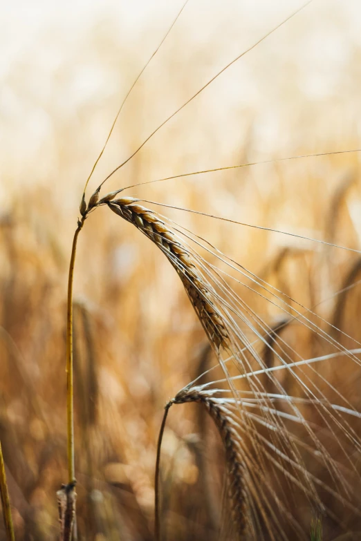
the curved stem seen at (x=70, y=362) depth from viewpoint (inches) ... 8.9
